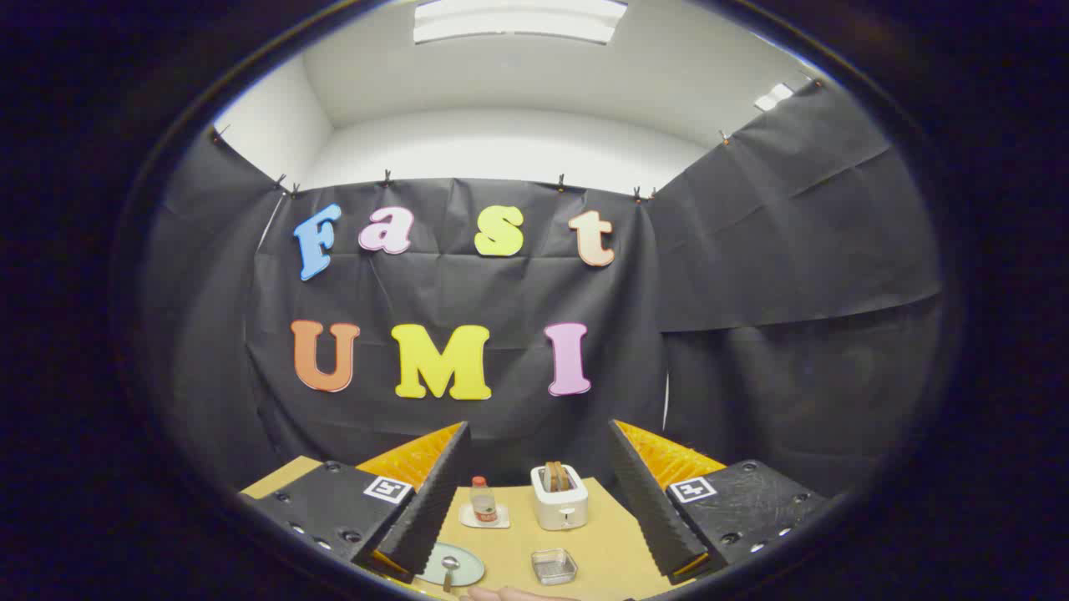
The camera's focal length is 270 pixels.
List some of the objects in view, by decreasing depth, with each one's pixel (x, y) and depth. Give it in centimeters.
1. orange letter: [589, 226]; 111.7 cm
2. black curtain: [588, 257]; 107.8 cm
3. yellow letter: [499, 235]; 104.6 cm
4. purple letter: [565, 338]; 97.9 cm
5. purple letter: [389, 232]; 93.6 cm
6. yellow letter: [462, 356]; 90.3 cm

